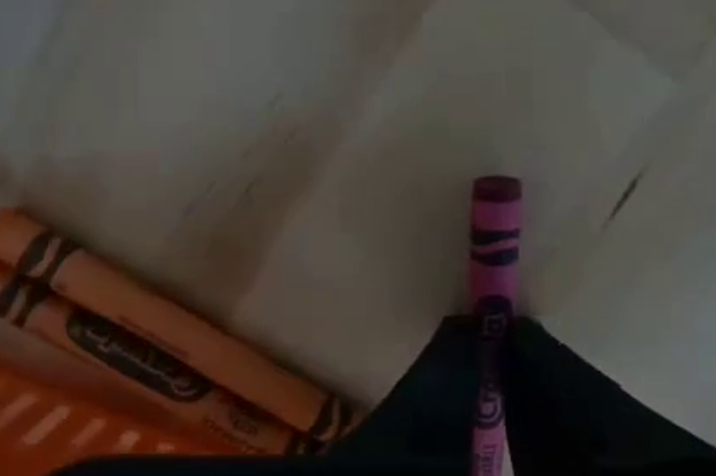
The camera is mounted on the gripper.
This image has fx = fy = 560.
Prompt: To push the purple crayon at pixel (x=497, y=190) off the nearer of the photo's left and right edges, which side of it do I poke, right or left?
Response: left

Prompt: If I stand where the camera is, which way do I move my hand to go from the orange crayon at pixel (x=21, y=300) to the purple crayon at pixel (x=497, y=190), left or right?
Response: right

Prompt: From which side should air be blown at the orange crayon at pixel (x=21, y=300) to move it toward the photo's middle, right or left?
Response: left

